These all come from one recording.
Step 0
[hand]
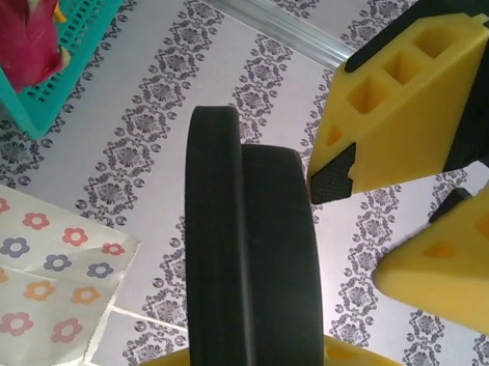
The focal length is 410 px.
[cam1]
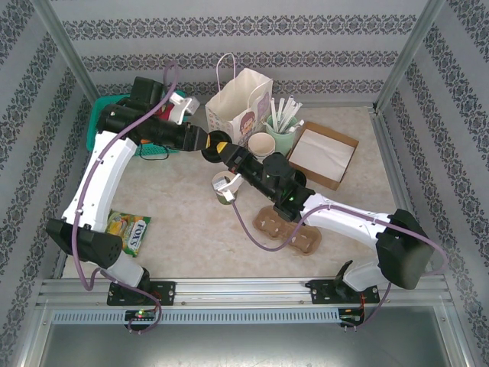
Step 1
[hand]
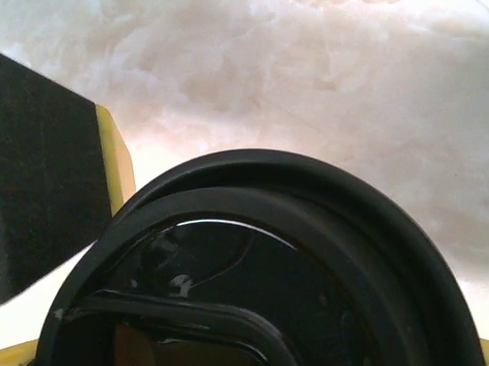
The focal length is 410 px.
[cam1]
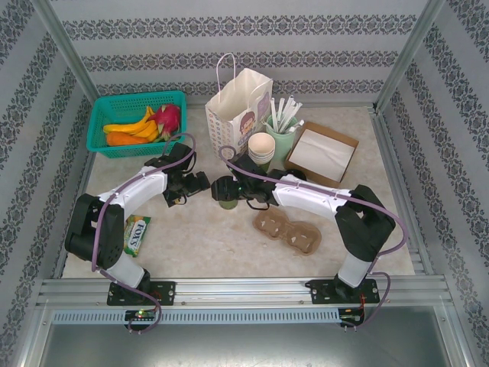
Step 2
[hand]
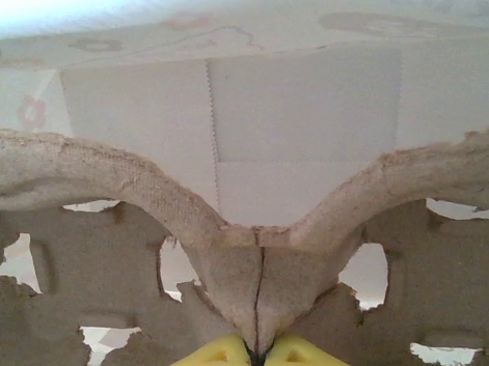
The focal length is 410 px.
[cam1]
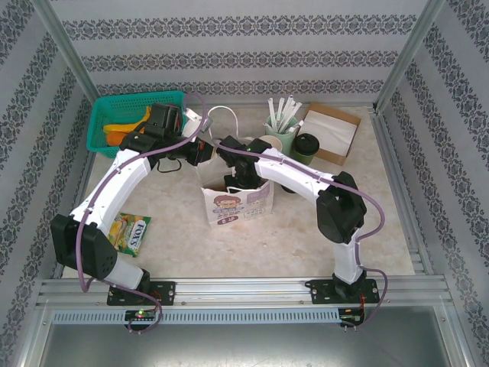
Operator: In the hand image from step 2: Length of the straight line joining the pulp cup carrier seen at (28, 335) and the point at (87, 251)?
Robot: approx 3.7 cm
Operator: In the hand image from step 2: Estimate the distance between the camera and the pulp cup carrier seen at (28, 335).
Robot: The camera is 12.8 cm from the pulp cup carrier seen at (28, 335).
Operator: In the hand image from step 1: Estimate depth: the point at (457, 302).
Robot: Estimated at 6.5 cm.
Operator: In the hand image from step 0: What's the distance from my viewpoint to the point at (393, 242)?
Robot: Looks like 68.2 cm.
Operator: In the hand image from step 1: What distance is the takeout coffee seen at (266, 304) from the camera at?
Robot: It's about 6.9 cm away.
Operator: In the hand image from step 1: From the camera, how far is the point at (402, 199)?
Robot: 17.3 cm.
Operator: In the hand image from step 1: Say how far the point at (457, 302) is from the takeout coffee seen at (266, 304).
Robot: Just about 3.1 cm.
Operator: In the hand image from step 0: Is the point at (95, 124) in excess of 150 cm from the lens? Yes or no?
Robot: No.
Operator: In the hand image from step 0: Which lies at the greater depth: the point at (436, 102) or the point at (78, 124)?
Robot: The point at (78, 124), by depth.
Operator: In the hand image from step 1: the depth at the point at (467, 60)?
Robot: Around 17.0 cm.
